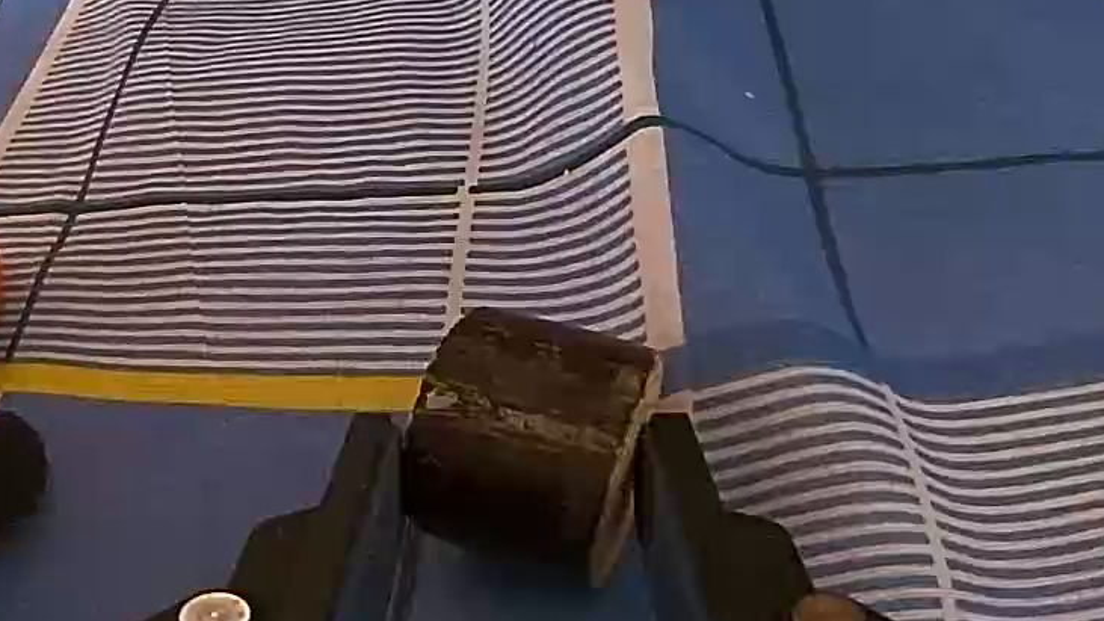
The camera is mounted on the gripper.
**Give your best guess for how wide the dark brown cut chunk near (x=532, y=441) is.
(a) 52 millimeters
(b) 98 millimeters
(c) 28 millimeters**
c

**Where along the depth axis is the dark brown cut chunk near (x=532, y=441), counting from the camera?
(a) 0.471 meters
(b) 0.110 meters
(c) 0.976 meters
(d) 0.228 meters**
b

